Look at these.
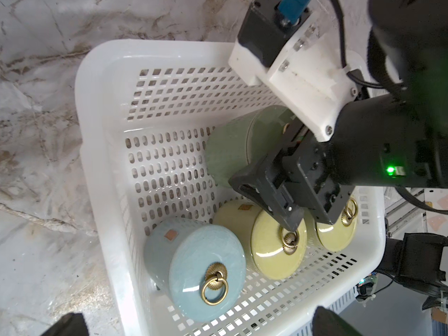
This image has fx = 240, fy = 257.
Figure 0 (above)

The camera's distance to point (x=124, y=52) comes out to 16 centimetres.
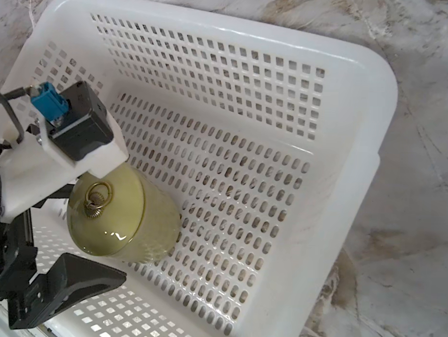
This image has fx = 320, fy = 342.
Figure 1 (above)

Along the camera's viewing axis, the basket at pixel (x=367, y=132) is 22 centimetres out.
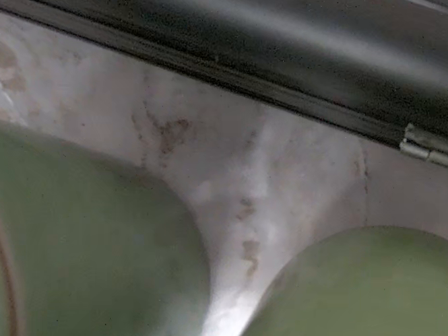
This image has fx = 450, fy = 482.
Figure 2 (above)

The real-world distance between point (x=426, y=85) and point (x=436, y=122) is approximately 1 centimetre.
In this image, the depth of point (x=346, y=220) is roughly 14 centimetres.
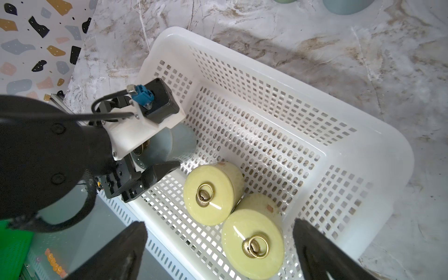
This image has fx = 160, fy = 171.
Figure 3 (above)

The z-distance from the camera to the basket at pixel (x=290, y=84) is 18 centimetres.
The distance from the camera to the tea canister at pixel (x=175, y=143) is 25 centimetres.
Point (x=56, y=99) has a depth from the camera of 52 centimetres.
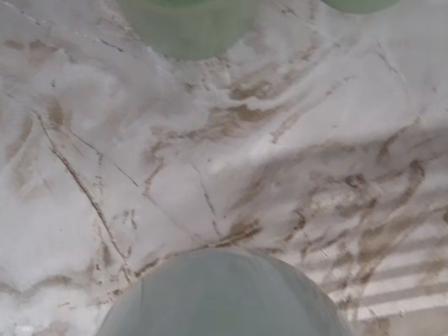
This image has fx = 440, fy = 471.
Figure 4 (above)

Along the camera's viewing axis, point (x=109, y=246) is 25 centimetres out.
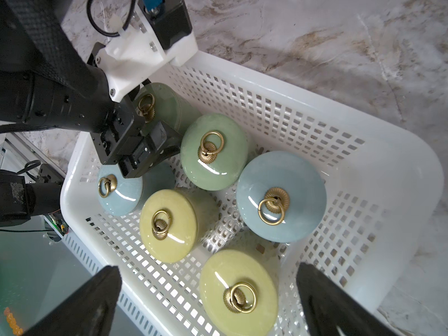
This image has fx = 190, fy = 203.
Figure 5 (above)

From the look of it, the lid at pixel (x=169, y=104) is 22 centimetres from the camera.
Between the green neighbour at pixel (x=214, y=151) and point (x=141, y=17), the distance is 12 centimetres.
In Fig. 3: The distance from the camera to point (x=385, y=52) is 23 centimetres.
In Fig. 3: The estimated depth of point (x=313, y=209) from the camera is 23 centimetres.
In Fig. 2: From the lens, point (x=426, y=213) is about 13 centimetres away.
